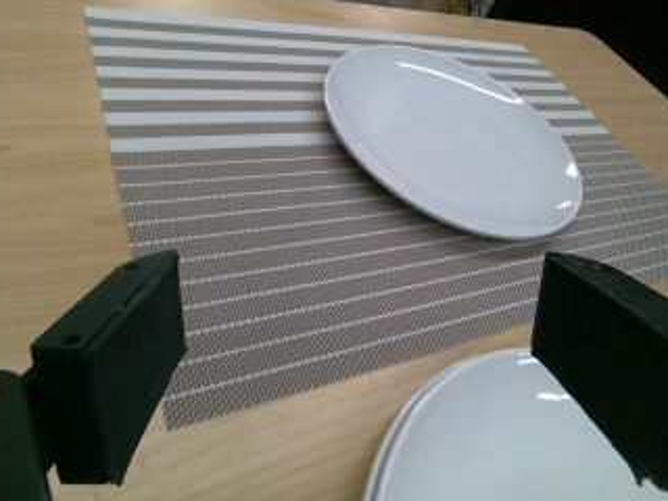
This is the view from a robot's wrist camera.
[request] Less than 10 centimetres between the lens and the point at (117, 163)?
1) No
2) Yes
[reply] 1
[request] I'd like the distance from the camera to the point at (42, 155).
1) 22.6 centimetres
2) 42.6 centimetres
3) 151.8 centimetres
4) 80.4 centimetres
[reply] 1
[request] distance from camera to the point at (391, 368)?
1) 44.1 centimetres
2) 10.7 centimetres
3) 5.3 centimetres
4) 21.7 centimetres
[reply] 4
